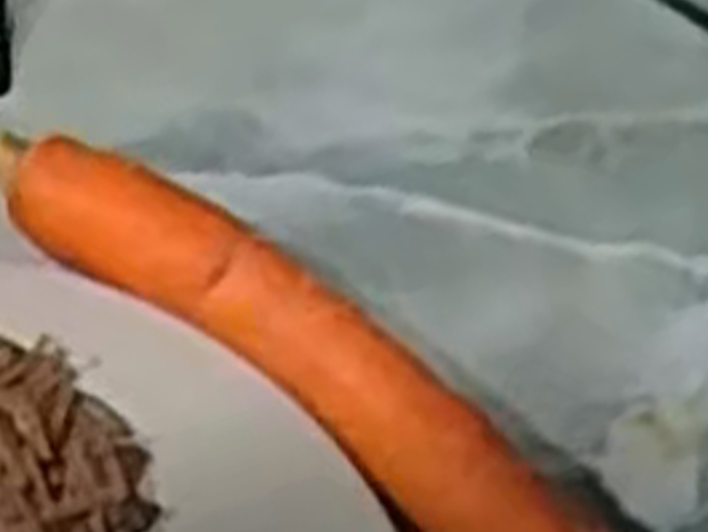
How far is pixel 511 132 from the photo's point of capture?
1.918 ft

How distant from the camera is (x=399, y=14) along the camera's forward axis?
605 millimetres

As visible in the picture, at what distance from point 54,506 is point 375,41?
18.1 centimetres

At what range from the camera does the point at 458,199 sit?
0.570 m

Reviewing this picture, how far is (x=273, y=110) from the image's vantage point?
0.584 metres

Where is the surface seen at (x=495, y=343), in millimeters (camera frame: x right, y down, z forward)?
(36, 20, 546)

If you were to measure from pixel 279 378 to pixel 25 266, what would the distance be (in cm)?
7.3

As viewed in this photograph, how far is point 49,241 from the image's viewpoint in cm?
52.8

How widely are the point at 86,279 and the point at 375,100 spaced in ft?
0.357

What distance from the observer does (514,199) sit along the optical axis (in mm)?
572

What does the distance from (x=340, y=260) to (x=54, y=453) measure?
10.3 cm

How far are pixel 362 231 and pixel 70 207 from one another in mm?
82

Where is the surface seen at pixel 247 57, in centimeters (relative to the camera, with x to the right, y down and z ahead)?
(-3.0, -5.9, 59.0)

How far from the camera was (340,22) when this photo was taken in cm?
60.2

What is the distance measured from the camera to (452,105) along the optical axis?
58.7cm

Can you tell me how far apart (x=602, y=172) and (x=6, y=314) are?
17.1cm

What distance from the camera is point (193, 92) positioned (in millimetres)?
582

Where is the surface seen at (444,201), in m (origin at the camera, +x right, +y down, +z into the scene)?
(0.024, -0.017, 0.568)
